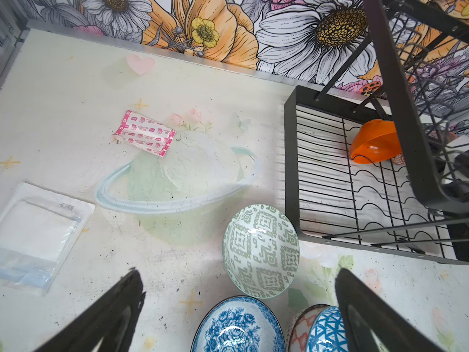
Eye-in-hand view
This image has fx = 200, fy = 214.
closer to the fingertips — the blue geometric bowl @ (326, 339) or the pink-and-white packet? The blue geometric bowl
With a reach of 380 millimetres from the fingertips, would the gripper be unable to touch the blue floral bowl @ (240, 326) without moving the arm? Nope
